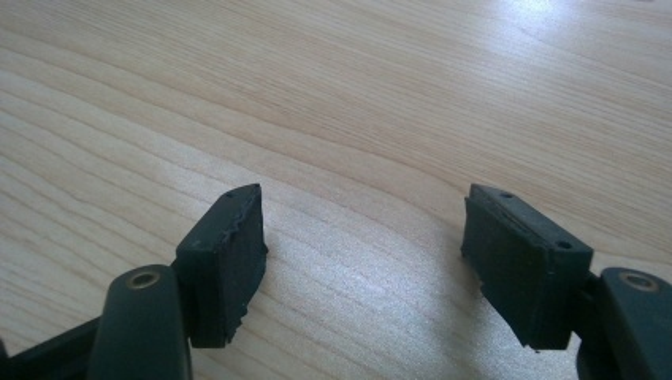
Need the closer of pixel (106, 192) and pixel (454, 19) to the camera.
pixel (106, 192)
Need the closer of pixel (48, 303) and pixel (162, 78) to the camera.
pixel (48, 303)
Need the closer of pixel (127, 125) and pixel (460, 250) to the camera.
pixel (460, 250)
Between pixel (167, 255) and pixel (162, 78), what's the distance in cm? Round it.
about 8 cm
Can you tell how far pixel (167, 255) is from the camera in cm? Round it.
about 11 cm
